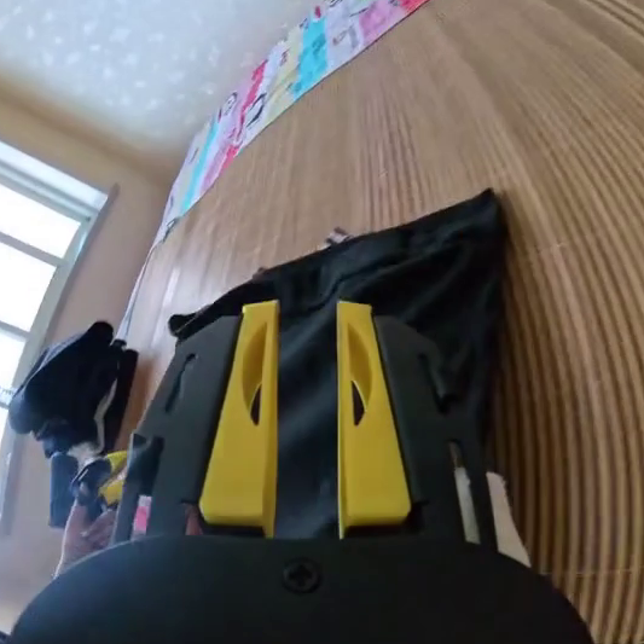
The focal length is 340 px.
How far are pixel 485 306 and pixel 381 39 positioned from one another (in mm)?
598

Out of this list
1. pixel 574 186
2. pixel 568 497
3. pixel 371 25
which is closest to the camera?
pixel 568 497

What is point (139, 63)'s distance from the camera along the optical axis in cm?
115.3

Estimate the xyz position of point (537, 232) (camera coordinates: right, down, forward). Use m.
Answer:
(0.147, -0.059, 0.200)

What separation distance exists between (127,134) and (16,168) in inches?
28.17

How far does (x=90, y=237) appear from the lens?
1470 mm

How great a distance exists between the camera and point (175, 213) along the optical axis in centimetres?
114.0

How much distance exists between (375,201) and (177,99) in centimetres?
159.6

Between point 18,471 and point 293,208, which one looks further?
point 18,471

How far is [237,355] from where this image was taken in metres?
0.093

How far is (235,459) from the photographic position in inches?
2.66

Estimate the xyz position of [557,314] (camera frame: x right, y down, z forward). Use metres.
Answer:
(0.140, -0.003, 0.174)

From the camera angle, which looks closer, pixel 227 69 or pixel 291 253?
pixel 291 253

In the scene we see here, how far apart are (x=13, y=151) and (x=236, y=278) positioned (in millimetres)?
1880

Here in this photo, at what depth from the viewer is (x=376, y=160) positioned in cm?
37.0

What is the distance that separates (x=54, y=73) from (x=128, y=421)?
1802 mm

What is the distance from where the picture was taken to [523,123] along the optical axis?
0.767ft

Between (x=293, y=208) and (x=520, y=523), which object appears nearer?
(x=520, y=523)

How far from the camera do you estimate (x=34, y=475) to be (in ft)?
3.504

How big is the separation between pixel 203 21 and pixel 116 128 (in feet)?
2.680

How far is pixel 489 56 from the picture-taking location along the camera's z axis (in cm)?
28.5

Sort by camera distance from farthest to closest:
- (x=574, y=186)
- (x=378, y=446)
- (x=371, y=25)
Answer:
(x=371, y=25) → (x=574, y=186) → (x=378, y=446)

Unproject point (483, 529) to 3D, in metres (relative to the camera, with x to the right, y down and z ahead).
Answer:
(0.033, 0.042, 0.057)
